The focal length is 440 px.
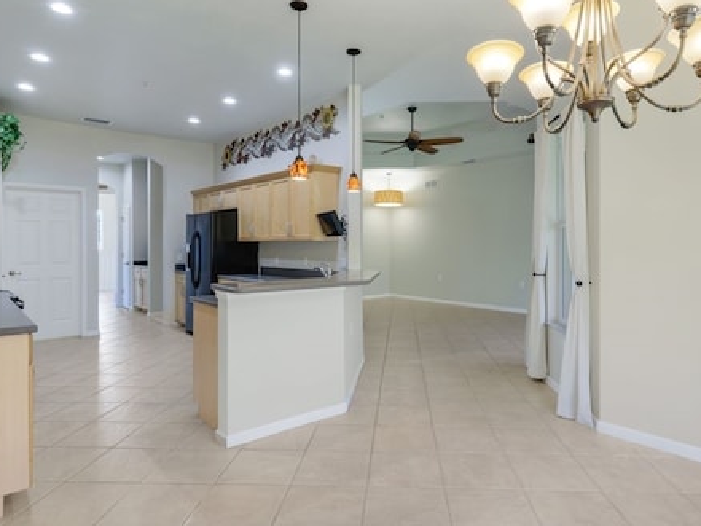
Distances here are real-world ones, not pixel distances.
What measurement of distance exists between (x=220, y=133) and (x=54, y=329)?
3535mm

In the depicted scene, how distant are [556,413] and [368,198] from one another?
23.4 ft

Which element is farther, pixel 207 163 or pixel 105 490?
pixel 207 163

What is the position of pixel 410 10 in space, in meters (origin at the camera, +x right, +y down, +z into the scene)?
(0.44, -1.83, 3.13)

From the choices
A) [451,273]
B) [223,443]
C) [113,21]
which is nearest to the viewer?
[223,443]

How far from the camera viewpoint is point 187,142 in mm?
7468

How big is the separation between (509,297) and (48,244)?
7.21 metres

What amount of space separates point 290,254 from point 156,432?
3.16 metres

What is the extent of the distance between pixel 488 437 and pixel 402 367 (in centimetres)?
175

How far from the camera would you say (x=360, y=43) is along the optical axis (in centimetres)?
368

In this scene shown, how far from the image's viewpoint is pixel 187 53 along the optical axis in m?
4.01

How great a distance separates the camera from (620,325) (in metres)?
2.84

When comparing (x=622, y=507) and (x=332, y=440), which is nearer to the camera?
(x=622, y=507)

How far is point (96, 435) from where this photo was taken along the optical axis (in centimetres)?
313

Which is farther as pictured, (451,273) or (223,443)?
(451,273)

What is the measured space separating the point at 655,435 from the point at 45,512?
3.42 metres

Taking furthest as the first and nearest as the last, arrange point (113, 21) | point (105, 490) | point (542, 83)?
point (113, 21) → point (105, 490) → point (542, 83)

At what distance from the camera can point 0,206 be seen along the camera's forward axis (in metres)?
5.41

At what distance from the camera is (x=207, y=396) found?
10.5 ft

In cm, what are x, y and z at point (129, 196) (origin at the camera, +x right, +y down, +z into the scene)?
(-435, -133, 914)

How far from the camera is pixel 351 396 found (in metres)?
3.69

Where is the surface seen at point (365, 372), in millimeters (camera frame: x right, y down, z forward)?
(168, 1093, 4464)

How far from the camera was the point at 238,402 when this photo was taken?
2.92 meters
